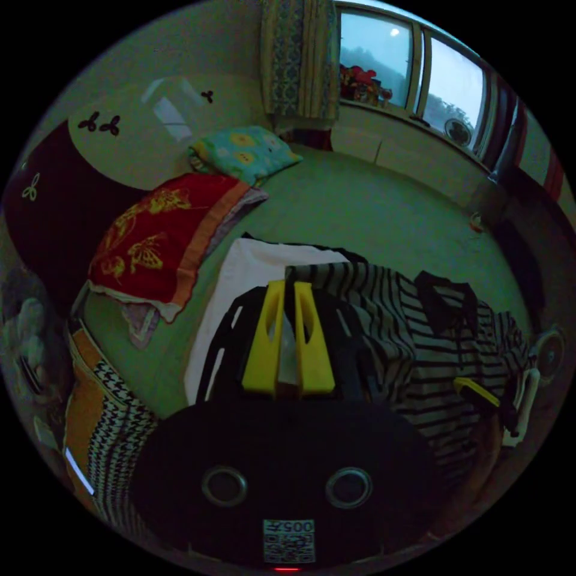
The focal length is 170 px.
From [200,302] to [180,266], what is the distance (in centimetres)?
13.8

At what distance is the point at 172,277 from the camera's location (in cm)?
45.2

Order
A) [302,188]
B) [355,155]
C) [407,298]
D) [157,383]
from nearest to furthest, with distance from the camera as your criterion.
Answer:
1. [157,383]
2. [407,298]
3. [302,188]
4. [355,155]

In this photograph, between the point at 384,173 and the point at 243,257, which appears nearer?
the point at 243,257

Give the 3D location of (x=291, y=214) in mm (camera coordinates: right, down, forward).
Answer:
(1, -346, 690)

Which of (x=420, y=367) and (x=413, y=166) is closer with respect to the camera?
(x=420, y=367)

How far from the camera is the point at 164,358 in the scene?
1.224 feet

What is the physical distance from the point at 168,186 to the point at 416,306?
111.7 cm

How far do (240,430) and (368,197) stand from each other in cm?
107.9

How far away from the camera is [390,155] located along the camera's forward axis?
112.8cm

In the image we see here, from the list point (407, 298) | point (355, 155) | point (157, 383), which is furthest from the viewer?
point (355, 155)

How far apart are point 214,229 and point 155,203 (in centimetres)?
26.7

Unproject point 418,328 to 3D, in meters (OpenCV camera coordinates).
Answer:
(0.392, 0.105, 0.427)

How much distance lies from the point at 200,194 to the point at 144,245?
0.292 m

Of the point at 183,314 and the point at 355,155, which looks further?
the point at 355,155

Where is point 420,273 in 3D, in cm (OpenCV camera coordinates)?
(49.7, -7.8, 53.3)

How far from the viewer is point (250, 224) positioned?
0.653 m

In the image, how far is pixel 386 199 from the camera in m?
0.837

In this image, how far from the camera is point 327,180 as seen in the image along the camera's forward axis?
895mm

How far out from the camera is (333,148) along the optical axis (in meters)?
1.282

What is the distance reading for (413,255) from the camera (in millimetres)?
598

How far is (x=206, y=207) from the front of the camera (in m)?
0.541

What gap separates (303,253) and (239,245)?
6.06 inches
